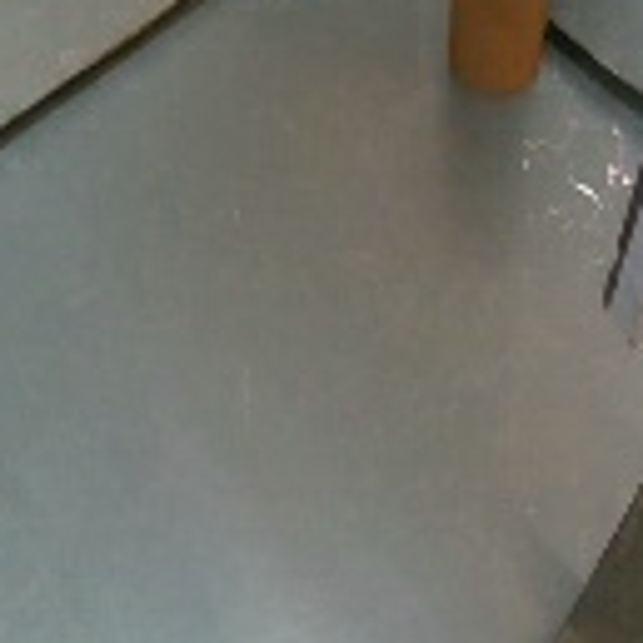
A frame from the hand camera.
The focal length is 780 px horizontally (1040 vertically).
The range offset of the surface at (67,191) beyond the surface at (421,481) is 6.4 cm.
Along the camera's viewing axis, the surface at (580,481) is 24.4 cm out.
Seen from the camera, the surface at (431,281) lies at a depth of 28.2 cm.
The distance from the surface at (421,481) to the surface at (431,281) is 5.9 cm.
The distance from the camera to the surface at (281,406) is 26.5 cm.
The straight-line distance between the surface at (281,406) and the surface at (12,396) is 9.1 cm.
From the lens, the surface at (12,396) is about 27.5 cm away.
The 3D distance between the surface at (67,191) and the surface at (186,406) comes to 9.2 cm.
